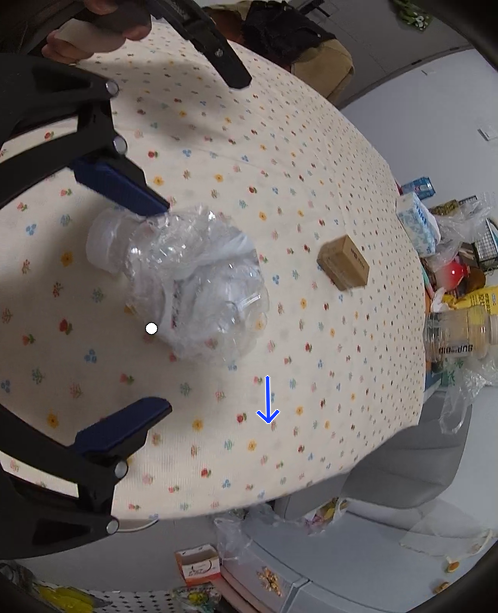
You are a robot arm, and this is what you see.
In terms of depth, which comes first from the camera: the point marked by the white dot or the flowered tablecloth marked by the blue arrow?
The point marked by the white dot.
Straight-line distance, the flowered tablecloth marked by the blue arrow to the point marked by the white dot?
11.0 cm.
